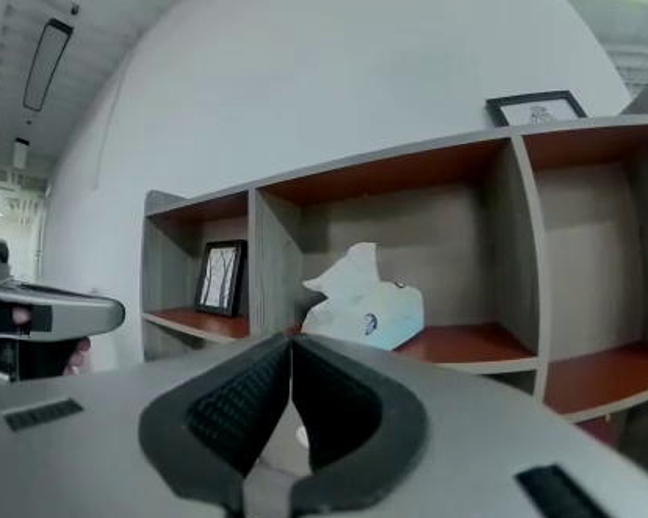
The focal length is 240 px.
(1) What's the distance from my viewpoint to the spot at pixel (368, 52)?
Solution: 36.0 centimeters
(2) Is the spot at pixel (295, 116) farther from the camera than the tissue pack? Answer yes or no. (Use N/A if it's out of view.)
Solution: yes
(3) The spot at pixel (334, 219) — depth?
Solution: 38.7 centimeters
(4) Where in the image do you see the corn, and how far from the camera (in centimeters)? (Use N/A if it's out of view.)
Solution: N/A
